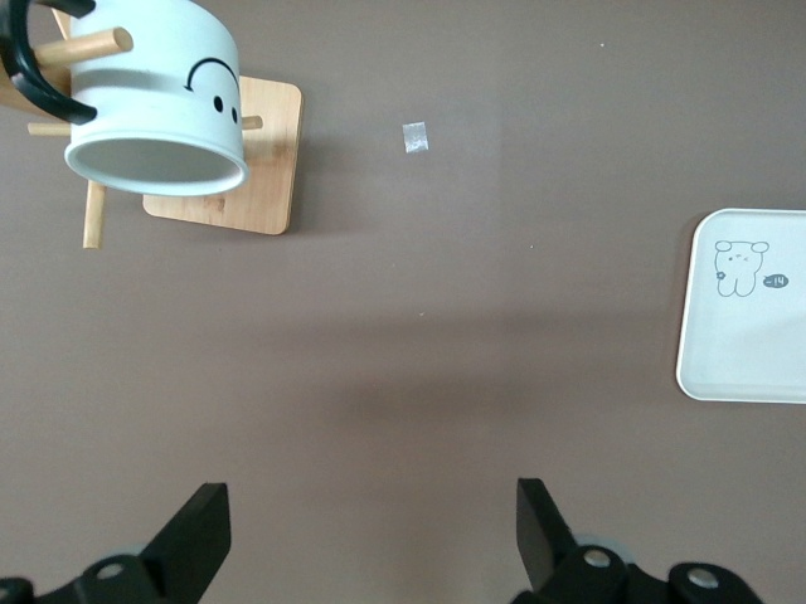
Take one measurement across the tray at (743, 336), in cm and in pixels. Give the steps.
Real span ~ 21.9 cm
Edges: (740, 400), (745, 210)
Span in the image = sqrt((745 - 740)**2 + (400 - 210)**2) = 190 px
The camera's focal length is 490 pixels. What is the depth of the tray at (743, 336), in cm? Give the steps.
Depth = focal length * real span / span in the image = 490 * 21.9 / 190 = 56.5 cm
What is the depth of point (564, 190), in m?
0.533
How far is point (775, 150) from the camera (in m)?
0.522
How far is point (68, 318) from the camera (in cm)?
56.7
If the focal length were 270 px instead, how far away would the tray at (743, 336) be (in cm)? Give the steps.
Depth = focal length * real span / span in the image = 270 * 21.9 / 190 = 31.1 cm
